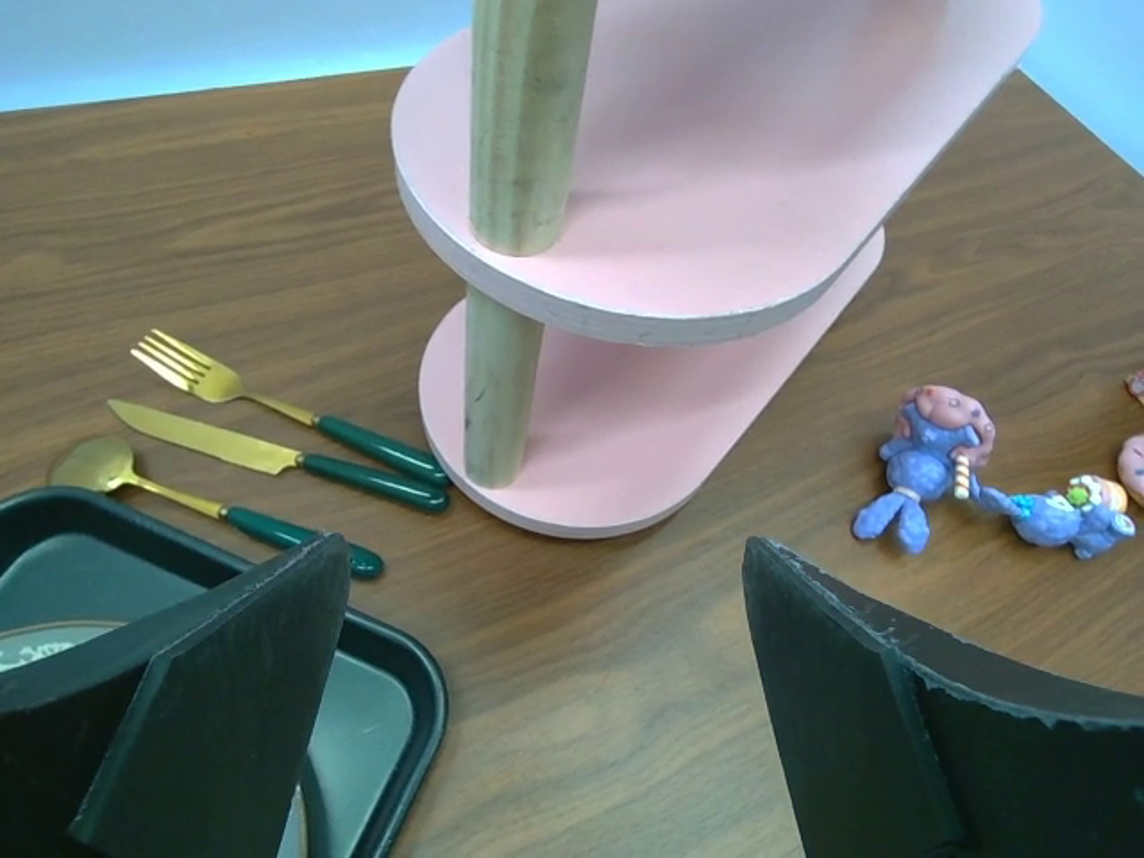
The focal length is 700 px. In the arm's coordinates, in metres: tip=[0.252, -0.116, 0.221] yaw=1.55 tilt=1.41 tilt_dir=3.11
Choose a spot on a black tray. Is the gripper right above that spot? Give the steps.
Black tray: pixel (81, 555)
Spot straight below the gripper: (510, 726)
Error right in the picture ~ -0.213 m
Error up in the picture ~ 0.072 m
Picture right, in the arm's axes = (cos(yaw), sin(yaw)) = (cos(1.55), sin(1.55)) = (0.021, 1.000)
Picture up, in the arm's axes = (-sin(yaw), cos(yaw)) = (-1.000, 0.021)
Move = error right * picture right + error up * picture up = -0.213 * (0.021, 1.000) + 0.072 * (-1.000, 0.021) = (-0.076, -0.211) m
Goal = tip + move = (0.252, -0.116) + (-0.076, -0.211) = (0.176, -0.327) m
Length of the move = sqrt((-0.076)**2 + (-0.211)**2) = 0.224 m
Lined up (within 0.02 m)? 0.224 >= 0.02, so no
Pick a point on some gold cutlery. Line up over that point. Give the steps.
Gold cutlery: pixel (181, 365)
Spot straight below the gripper: (510, 726)
Error right in the picture ~ -0.198 m
Error up in the picture ~ 0.187 m
Picture right, in the arm's axes = (cos(yaw), sin(yaw)) = (cos(1.55), sin(1.55)) = (0.021, 1.000)
Picture up, in the arm's axes = (-sin(yaw), cos(yaw)) = (-1.000, 0.021)
Move = error right * picture right + error up * picture up = -0.198 * (0.021, 1.000) + 0.187 * (-1.000, 0.021) = (-0.191, -0.194) m
Goal = tip + move = (0.252, -0.116) + (-0.191, -0.194) = (0.061, -0.310) m
Length of the move = sqrt((-0.191)**2 + (-0.194)**2) = 0.272 m
Lined up already (within 0.02 m)? 0.272 >= 0.02, so no
